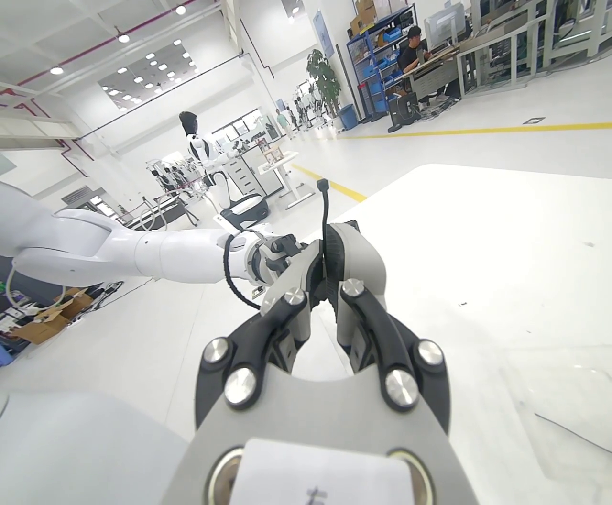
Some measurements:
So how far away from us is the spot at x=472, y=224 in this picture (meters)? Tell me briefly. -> Around 0.45 metres.
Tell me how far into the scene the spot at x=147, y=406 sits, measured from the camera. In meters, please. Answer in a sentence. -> The spot at x=147, y=406 sits about 1.34 metres away.
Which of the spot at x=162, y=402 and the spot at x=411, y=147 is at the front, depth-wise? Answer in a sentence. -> The closer one is the spot at x=162, y=402.
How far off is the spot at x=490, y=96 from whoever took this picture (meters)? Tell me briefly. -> Estimated at 2.92 metres.
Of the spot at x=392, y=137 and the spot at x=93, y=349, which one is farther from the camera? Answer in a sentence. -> I'd go with the spot at x=392, y=137.
